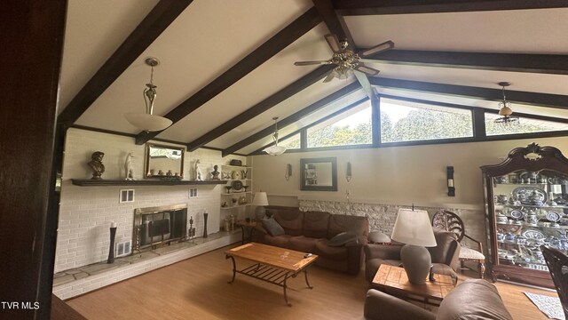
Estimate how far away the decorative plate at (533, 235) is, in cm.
344.3
